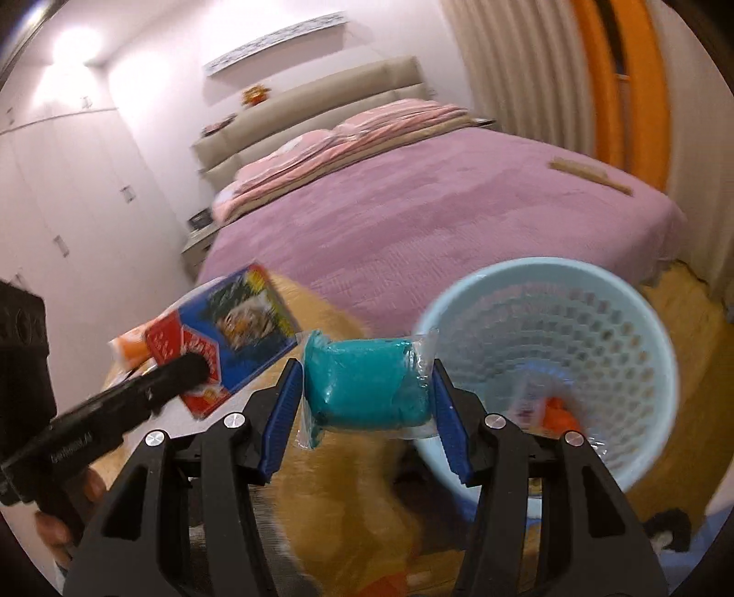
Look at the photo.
**What depth does the camera see point x=364, y=280 at? Use feet. Format: JSON**
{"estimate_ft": 2.1}

**Distance of point x=493, y=107 relative to point x=364, y=280? Use feet. Format: JSON**
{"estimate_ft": 7.0}

**What's the straight distance from point x=152, y=138 over to point x=328, y=93? Use feet. Format: JSON**
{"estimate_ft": 5.0}

**How far is point x=296, y=522 from me, looking through this camera? Use feet. Format: JSON**
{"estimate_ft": 0.5}

**In this image, is point x=304, y=139 over 10 ft away from the camera? Format: JSON**
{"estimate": false}

**How far back from the lens is point x=328, y=93? Use feet. Format: JSON**
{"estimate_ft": 5.5}

**Under 0.6 ft from the camera, point x=494, y=421? Format: JSON**
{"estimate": true}

**Does point x=152, y=138 sit beyond the 2.4 ft mark from the camera? Format: JSON**
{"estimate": true}

